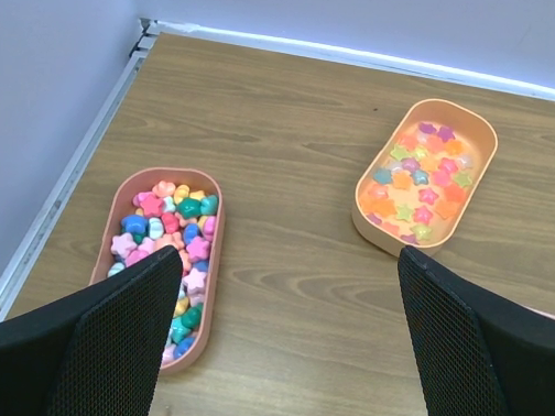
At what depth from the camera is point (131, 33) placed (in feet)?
2.030

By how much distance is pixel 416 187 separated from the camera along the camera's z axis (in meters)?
0.463

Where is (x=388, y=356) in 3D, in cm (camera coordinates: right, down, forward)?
(10.0, 13.4, 38.4)

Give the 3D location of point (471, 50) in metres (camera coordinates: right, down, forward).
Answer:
(0.253, -0.206, 0.541)

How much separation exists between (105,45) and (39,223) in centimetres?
24.8

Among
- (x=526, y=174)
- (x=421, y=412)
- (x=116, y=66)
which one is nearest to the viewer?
(x=421, y=412)

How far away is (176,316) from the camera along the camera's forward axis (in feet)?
1.268

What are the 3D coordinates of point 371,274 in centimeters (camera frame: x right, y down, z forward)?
(9.3, 6.6, 42.2)

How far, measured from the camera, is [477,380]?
3.21 inches

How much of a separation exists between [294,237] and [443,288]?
1.124 ft

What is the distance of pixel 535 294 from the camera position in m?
0.409

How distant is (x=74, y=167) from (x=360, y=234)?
33.5 cm

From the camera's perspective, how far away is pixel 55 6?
0.468 meters

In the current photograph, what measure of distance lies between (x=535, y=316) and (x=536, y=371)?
0.093 feet

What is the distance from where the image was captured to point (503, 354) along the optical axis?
0.070m

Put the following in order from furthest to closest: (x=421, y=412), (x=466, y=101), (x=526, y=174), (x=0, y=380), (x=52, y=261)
1. (x=466, y=101)
2. (x=526, y=174)
3. (x=52, y=261)
4. (x=421, y=412)
5. (x=0, y=380)

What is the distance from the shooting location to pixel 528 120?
0.518 meters

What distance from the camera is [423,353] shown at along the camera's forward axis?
119 mm

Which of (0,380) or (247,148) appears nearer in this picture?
(0,380)

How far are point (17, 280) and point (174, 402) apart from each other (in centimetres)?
21.0

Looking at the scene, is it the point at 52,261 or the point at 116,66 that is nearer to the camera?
the point at 52,261

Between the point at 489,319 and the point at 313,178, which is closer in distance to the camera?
the point at 489,319

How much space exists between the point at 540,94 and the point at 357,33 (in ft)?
0.843
